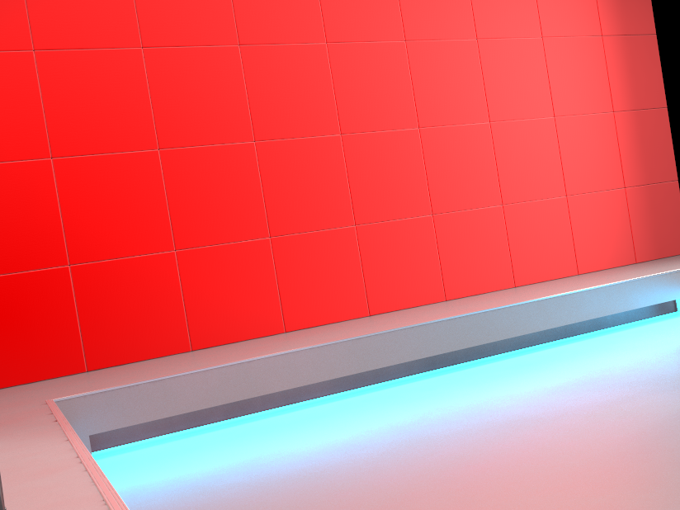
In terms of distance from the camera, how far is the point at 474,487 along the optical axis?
1717mm

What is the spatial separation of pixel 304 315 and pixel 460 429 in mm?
1666

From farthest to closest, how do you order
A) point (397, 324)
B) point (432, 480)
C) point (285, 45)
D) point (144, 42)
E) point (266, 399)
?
point (285, 45), point (144, 42), point (397, 324), point (266, 399), point (432, 480)

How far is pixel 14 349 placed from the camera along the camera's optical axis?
3203mm

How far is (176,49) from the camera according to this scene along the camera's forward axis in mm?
3633

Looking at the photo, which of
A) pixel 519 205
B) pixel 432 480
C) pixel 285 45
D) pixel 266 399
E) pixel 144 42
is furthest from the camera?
pixel 519 205

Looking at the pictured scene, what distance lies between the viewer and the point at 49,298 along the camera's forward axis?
3.29 m

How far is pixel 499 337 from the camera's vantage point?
3.37 meters

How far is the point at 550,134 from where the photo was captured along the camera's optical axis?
463 centimetres

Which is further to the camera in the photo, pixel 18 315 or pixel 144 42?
pixel 144 42

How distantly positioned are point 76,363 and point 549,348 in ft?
7.31

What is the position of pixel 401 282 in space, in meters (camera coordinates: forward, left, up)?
(4.09, -0.34, -0.15)

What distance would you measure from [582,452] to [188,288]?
7.23ft

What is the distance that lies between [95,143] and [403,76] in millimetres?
1760

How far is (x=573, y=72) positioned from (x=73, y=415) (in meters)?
3.71

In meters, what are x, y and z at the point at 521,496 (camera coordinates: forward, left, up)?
(1.61, -0.40, -0.53)

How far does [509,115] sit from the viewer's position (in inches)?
177

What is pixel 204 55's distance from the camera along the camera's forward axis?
369 cm

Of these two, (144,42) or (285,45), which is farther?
(285,45)

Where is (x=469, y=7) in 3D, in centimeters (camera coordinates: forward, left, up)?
(443, -77, 147)

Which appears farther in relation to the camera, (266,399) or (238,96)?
(238,96)

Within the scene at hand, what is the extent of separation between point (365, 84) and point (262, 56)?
61 cm

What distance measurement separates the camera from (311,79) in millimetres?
3942
